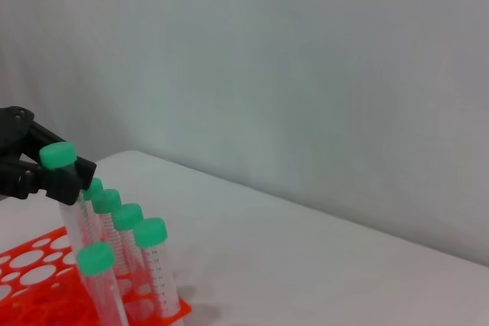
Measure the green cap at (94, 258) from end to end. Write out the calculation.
Actual size ≈ 1.9 cm
Endpoints: (89, 245), (101, 273)
Size in the image = sqrt((101 - 89)^2 + (273 - 245)^2) = 30 px
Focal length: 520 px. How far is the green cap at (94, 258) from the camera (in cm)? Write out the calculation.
Depth = focal length * actual size / size in the image = 520 * 1.9 / 30 = 32.9 cm
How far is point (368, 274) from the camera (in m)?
0.452
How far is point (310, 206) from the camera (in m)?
0.574
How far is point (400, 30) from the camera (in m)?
0.428
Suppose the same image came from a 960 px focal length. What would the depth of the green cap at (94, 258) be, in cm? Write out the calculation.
Depth = focal length * actual size / size in the image = 960 * 1.9 / 30 = 60.8 cm
